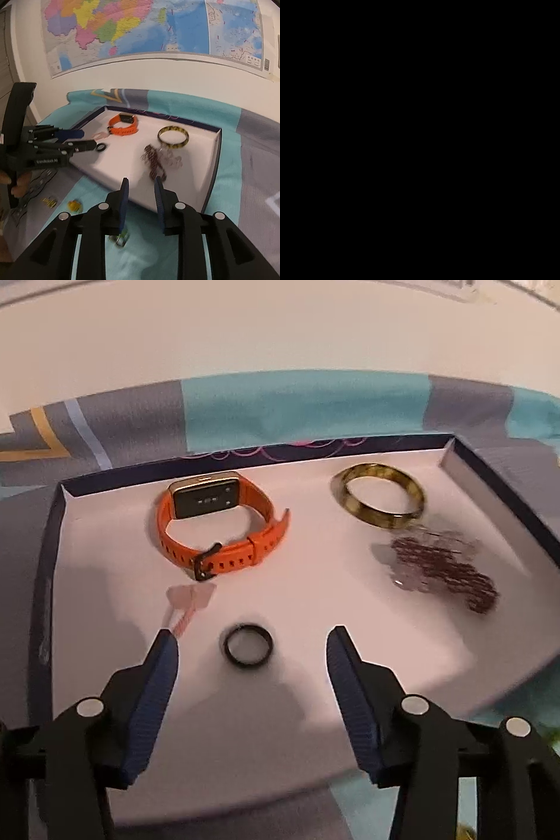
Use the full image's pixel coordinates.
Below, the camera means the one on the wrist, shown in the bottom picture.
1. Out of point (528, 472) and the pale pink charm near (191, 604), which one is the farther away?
point (528, 472)
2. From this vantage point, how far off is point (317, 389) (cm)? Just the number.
29.4
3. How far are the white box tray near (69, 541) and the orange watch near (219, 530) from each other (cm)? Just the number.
9.0
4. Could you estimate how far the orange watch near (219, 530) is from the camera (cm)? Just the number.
20.9
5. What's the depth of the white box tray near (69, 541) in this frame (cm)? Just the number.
18.7
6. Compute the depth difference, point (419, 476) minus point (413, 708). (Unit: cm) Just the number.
19.1
